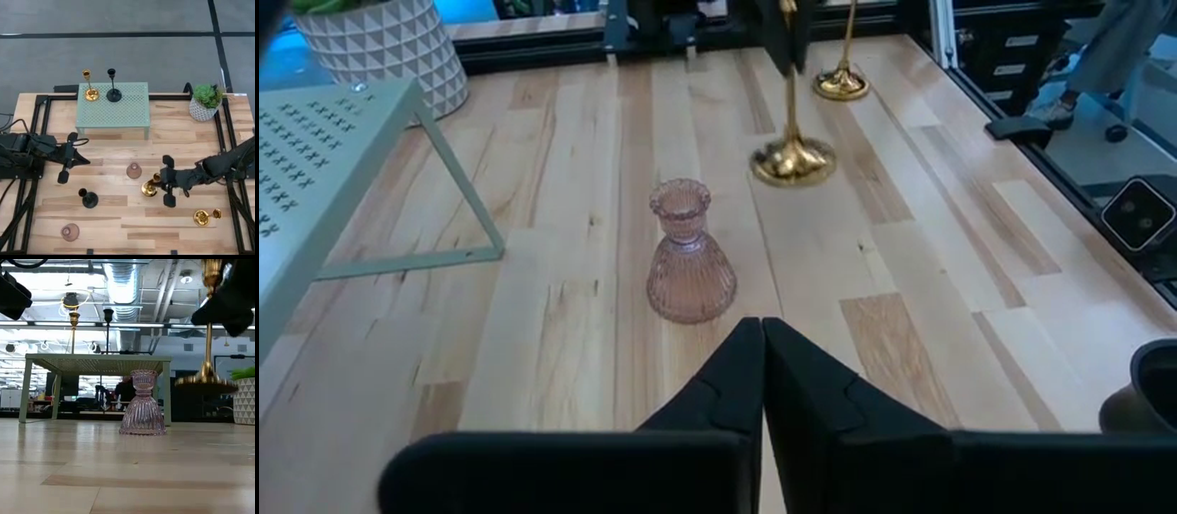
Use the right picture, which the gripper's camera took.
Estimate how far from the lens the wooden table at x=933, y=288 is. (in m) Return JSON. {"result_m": 0.352}
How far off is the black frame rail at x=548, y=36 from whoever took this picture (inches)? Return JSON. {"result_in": 25.9}
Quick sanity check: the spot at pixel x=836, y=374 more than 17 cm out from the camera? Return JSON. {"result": false}
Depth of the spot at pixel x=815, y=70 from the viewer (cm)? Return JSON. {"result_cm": 59.6}
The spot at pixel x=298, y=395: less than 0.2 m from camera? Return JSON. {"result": false}
